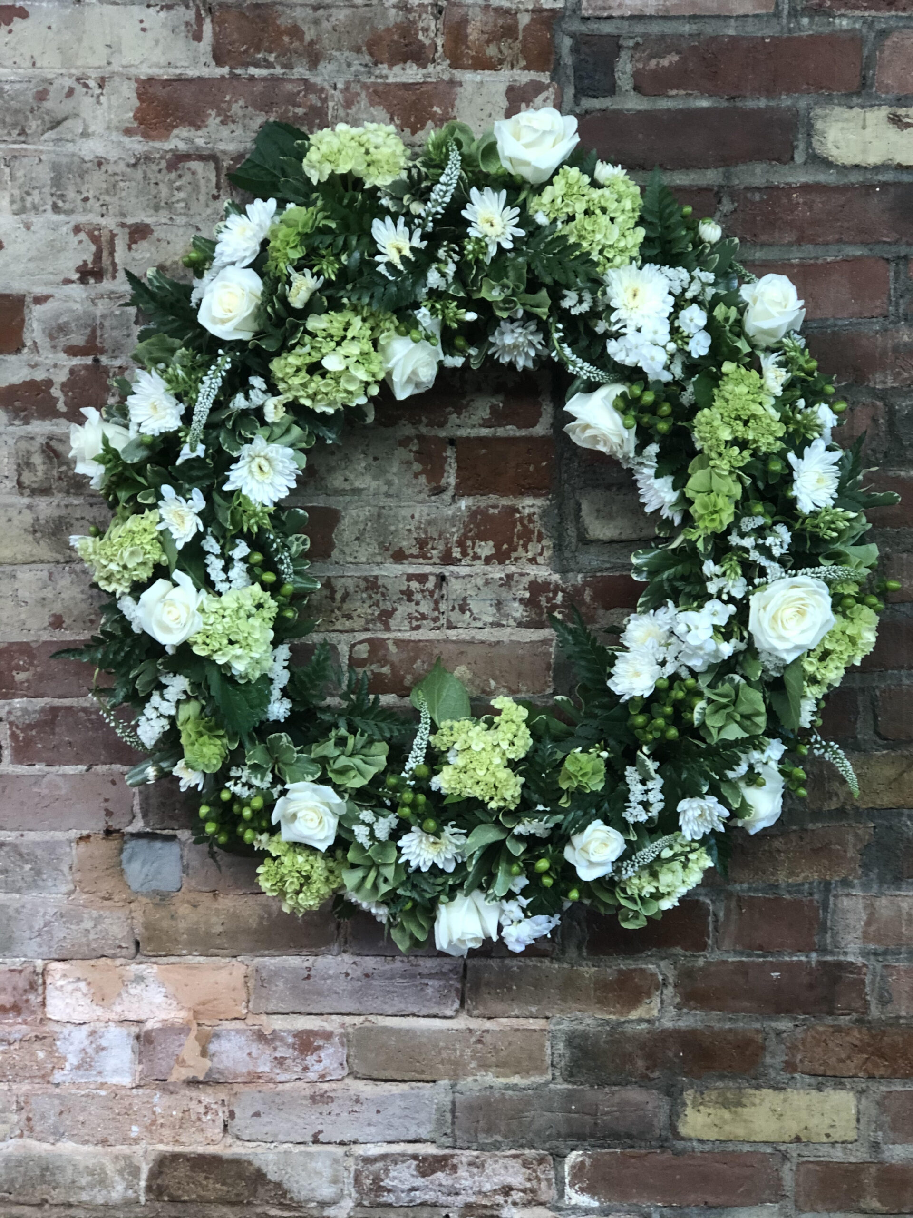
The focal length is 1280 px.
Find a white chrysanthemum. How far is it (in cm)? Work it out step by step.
Pixel: (263, 472)
Endpoints: (225, 484), (294, 463)
Span in the image = √((294 - 225)² + (484 - 463)²) = 72 px
Actual span ≈ 6.2 cm
Depth = focal length · actual span / span in the image = 1280 · 6.2 / 72 = 110.2 cm
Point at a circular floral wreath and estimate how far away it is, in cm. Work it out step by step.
Pixel: (633, 396)
Endpoints: (335, 128), (627, 926)
Span in the image = √((627 - 335)² + (926 - 128)²) = 850 px
Actual span ≈ 74.4 cm
Depth = focal length · actual span / span in the image = 1280 · 74.4 / 850 = 112.0 cm
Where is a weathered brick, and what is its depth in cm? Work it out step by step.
Pixel: (671, 1177)
Endpoints: (568, 1177), (778, 1179)
Span in the image = √((778 - 568)² + (1179 - 1177)²) = 210 px
Actual span ≈ 20.4 cm
Depth = focal length · actual span / span in the image = 1280 · 20.4 / 210 = 124.3 cm
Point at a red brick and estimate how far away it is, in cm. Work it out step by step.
Pixel: (748, 66)
Endpoints: (633, 66), (859, 61)
Span in the image = √((859 - 633)² + (66 - 61)²) = 226 px
Actual span ≈ 20.8 cm
Depth = focal length · actual span / span in the image = 1280 · 20.8 / 226 = 117.8 cm
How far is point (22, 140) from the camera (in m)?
1.191
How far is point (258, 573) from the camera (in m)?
1.125
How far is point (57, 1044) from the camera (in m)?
1.261
